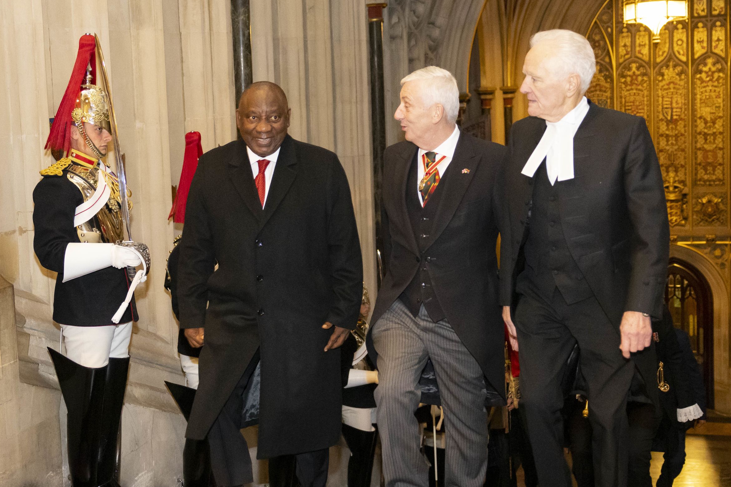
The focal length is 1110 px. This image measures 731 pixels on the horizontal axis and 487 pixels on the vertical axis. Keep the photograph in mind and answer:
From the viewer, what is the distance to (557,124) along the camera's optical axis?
11.3ft

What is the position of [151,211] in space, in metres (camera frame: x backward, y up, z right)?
(-6.88, 0.20, -1.34)

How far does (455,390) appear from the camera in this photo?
3.67 metres

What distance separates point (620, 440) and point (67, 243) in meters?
2.20

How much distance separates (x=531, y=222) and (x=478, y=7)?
1245 centimetres

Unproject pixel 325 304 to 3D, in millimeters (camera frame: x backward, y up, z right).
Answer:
(-3922, -216, -142)

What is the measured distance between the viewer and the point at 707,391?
18.7 meters

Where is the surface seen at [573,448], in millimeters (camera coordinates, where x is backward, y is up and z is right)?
(-4629, -856, 868)

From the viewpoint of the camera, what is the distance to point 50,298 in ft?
18.8

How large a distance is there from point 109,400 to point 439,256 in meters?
1.69

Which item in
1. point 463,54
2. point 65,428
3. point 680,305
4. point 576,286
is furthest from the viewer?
point 680,305

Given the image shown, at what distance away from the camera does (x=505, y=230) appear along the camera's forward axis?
349cm

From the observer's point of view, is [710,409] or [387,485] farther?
[710,409]

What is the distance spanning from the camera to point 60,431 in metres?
5.01

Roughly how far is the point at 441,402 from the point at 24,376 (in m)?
2.09

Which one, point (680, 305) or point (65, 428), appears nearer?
point (65, 428)

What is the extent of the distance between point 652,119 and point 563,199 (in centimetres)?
1642

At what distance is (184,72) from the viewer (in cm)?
761

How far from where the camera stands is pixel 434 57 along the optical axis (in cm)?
1504

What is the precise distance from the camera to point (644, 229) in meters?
3.25

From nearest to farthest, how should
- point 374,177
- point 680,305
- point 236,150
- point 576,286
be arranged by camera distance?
point 576,286, point 236,150, point 374,177, point 680,305

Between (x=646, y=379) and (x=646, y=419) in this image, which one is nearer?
(x=646, y=379)

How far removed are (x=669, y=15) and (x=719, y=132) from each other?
8.23 ft
